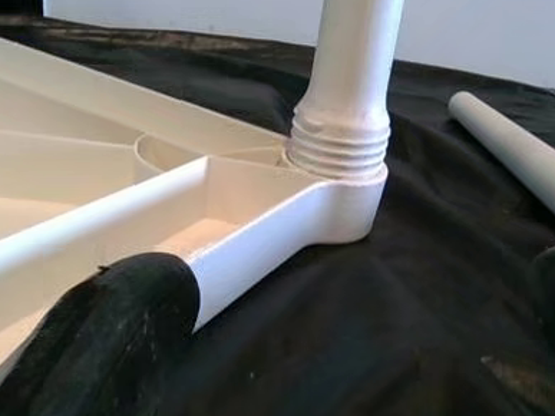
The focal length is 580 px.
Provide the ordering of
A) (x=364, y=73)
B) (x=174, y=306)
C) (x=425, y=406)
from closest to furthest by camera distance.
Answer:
(x=174, y=306) < (x=425, y=406) < (x=364, y=73)

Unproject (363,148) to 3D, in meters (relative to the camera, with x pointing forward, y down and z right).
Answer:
(0.253, -0.027, 0.038)

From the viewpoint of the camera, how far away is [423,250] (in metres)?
0.263

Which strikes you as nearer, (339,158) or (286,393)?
(286,393)

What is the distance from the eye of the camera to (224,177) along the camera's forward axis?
0.847 feet

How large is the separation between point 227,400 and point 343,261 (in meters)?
0.094

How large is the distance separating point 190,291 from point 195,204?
15.7cm

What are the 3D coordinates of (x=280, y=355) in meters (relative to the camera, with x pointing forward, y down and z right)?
(0.187, 0.048, 0.001)

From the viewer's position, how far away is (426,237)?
0.276m

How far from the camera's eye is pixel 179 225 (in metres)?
0.243

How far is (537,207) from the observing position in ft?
1.096

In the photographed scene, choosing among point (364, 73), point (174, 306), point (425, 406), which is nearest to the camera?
point (174, 306)

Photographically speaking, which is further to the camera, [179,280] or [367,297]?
[367,297]

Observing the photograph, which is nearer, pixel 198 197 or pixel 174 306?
pixel 174 306

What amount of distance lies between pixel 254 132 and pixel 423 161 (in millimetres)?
153

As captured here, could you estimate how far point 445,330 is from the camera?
20.2 cm

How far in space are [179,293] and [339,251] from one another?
16.6cm

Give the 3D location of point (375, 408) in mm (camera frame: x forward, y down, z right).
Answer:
(164, 58, 29)

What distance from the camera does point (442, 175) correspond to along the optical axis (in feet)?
1.180

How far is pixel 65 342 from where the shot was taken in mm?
66

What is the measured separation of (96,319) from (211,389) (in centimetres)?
11.0

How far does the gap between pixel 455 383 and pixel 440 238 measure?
0.115 m

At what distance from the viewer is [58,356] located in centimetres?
6.4
